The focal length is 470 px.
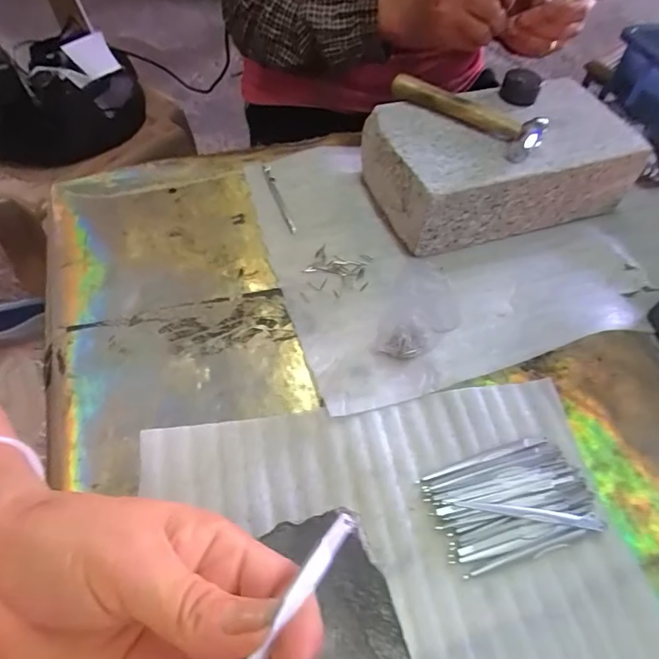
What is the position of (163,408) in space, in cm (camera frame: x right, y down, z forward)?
(-12.5, 5.9, 35.3)

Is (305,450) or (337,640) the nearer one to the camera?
(337,640)

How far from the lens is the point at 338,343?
0.39m

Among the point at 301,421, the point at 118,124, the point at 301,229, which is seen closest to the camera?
the point at 301,421

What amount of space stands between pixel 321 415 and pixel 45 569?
22.0cm

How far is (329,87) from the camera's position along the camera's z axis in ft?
2.09

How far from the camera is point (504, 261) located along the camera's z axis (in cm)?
46.1

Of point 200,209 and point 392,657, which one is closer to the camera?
point 392,657

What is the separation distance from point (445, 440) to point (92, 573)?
26.0 centimetres

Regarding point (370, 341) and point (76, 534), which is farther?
point (370, 341)

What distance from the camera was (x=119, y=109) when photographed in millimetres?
785

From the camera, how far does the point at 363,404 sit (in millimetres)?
363

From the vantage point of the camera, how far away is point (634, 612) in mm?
296

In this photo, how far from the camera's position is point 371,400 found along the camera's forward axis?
0.36 meters

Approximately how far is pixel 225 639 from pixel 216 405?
0.23 meters

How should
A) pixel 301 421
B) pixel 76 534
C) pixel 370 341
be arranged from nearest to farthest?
pixel 76 534, pixel 301 421, pixel 370 341

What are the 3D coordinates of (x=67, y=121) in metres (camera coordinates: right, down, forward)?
(-0.450, -0.359, 0.808)

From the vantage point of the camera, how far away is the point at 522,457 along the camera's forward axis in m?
0.34

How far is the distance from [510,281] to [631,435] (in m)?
0.16

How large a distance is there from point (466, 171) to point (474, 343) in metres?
0.15

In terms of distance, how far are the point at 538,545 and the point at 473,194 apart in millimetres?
279

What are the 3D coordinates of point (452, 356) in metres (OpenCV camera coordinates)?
(0.102, 0.023, 0.391)

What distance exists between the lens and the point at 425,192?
1.325 ft
